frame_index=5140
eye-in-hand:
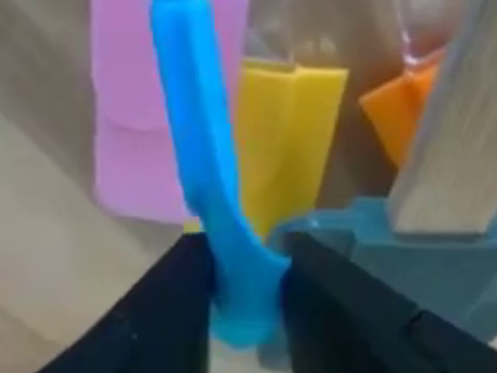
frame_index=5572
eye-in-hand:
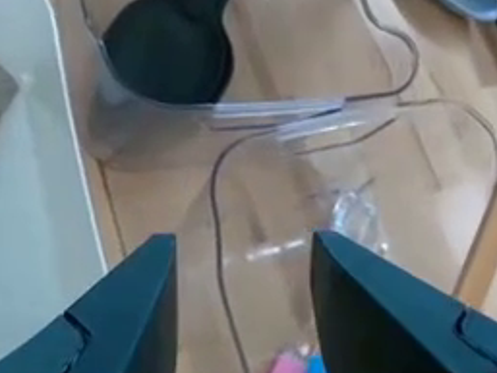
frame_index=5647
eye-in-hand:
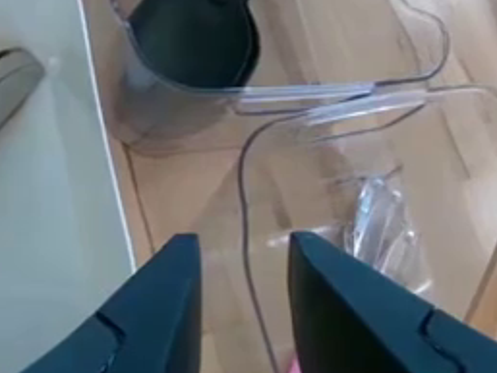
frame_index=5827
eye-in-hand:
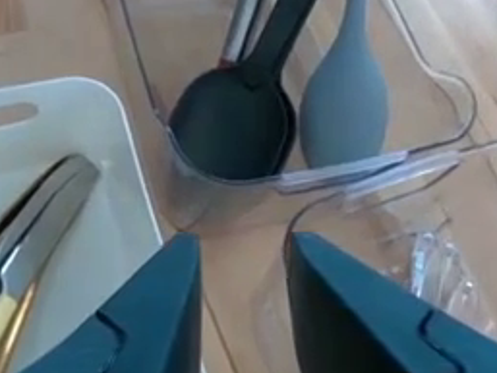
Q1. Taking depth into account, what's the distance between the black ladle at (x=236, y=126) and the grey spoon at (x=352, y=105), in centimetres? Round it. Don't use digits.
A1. eight centimetres

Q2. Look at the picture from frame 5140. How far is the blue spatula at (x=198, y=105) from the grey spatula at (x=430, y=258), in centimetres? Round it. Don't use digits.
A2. five centimetres

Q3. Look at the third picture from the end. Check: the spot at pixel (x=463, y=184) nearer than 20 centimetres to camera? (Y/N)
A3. N

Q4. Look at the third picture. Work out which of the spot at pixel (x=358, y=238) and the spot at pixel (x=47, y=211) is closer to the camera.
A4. the spot at pixel (x=47, y=211)

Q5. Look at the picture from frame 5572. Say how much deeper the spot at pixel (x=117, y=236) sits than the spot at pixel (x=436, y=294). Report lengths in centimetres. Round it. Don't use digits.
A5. twenty-six centimetres

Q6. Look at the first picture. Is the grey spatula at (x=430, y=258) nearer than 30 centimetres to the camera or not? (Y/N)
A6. Y

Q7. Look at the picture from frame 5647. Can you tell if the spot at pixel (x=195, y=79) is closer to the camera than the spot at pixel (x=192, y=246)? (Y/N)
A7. N

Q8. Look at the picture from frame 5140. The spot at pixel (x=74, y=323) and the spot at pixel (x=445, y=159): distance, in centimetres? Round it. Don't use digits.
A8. twelve centimetres

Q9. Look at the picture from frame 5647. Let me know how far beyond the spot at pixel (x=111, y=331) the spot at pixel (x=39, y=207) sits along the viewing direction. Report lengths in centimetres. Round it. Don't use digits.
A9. twenty-five centimetres

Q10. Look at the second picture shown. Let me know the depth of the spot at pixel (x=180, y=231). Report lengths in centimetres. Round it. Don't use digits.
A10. thirty-six centimetres

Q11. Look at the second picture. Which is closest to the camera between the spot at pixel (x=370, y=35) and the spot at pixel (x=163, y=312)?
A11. the spot at pixel (x=163, y=312)

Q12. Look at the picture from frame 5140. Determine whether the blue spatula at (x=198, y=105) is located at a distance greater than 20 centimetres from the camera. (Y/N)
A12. N

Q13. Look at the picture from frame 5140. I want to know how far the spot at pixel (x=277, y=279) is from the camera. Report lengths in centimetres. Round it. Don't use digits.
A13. ten centimetres

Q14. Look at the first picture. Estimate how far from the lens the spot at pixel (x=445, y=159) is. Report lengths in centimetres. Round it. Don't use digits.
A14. ten centimetres

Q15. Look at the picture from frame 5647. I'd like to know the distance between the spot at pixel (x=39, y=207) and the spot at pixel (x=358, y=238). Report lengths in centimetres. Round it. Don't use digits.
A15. nineteen centimetres

